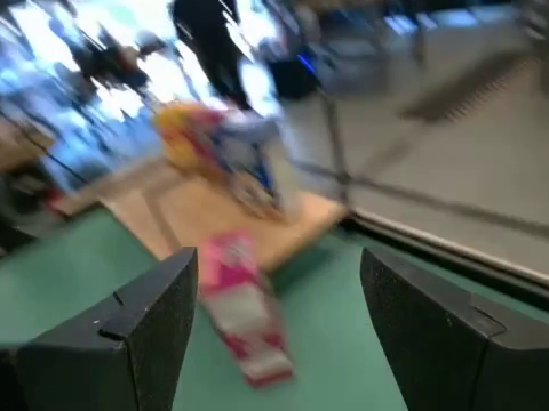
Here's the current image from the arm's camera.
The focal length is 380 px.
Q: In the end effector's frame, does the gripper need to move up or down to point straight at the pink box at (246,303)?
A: down
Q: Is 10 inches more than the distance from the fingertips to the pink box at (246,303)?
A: yes
